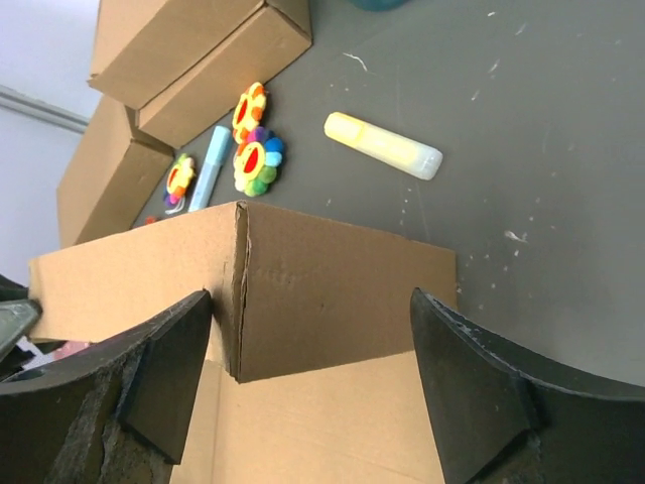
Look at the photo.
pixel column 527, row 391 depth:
7.0 centimetres
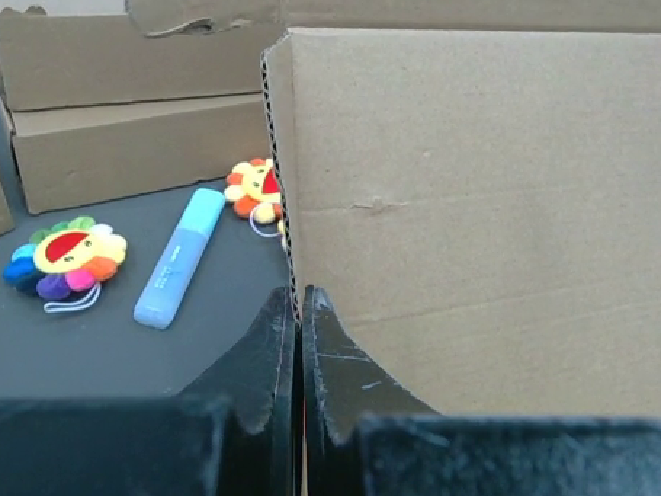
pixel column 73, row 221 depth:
36.5 centimetres
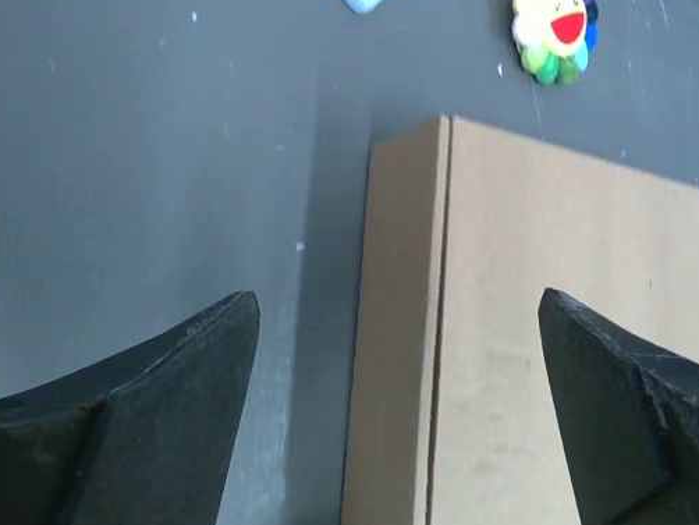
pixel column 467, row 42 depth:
29.2 centimetres
